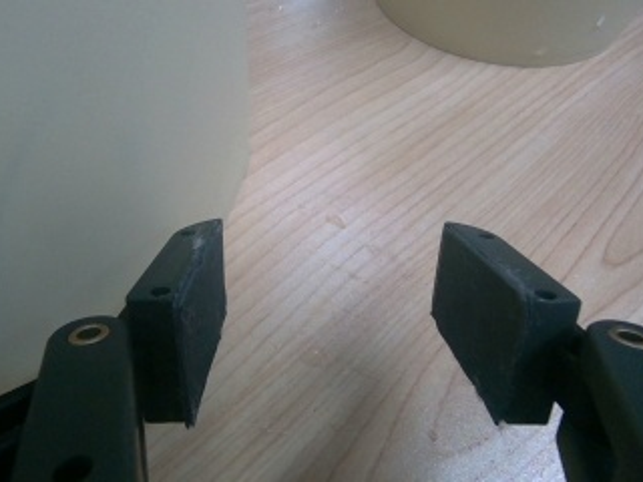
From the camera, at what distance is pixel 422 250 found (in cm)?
14.9

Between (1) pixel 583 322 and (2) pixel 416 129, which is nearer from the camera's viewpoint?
(1) pixel 583 322

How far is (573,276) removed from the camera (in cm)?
14.7

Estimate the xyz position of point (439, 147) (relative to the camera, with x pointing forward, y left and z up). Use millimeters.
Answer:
(178, -47, 37)

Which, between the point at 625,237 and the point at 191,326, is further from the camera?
the point at 625,237

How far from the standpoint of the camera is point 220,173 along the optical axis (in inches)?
4.90

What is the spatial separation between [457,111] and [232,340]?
13.7 centimetres

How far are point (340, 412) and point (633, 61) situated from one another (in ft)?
0.733

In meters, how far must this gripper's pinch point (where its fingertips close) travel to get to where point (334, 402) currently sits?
0.037

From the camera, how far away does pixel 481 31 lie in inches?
8.00

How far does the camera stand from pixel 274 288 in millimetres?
137

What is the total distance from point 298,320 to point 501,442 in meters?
0.063

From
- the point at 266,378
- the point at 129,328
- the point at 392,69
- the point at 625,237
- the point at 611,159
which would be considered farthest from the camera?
the point at 392,69

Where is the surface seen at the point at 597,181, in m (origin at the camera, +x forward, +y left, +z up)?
(0.173, -0.105, 0.023)

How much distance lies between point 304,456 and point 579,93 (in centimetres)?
19.5

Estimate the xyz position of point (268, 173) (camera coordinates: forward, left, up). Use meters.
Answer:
(0.165, 0.021, 0.026)

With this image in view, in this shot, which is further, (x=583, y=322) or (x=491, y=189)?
(x=491, y=189)

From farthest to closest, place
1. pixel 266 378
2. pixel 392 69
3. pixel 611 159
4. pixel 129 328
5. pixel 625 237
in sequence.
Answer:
1. pixel 392 69
2. pixel 611 159
3. pixel 625 237
4. pixel 266 378
5. pixel 129 328

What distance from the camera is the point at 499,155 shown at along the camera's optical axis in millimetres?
178

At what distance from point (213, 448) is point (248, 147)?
10.2 cm

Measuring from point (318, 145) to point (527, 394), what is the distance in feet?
0.405

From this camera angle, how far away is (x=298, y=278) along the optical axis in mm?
140

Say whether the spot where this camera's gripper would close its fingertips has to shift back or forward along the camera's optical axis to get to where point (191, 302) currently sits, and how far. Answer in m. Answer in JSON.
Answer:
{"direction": "back", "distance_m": 0.041}

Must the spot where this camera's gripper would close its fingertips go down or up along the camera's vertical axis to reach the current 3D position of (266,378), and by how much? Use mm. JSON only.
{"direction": "down", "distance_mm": 31}

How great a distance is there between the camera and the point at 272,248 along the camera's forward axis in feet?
0.479

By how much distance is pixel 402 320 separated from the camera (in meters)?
0.134

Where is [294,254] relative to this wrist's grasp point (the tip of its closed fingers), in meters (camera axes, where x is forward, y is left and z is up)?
(0.031, 0.011, 0.003)
